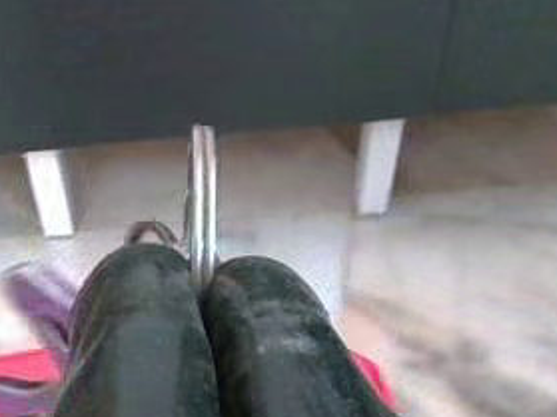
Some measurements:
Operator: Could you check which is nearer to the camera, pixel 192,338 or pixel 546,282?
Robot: Pixel 192,338.
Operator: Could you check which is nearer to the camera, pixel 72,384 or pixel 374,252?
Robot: Pixel 72,384.
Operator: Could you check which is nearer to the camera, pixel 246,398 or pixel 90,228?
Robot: Pixel 246,398.
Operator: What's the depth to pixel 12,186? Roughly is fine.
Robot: Close to 107 centimetres.
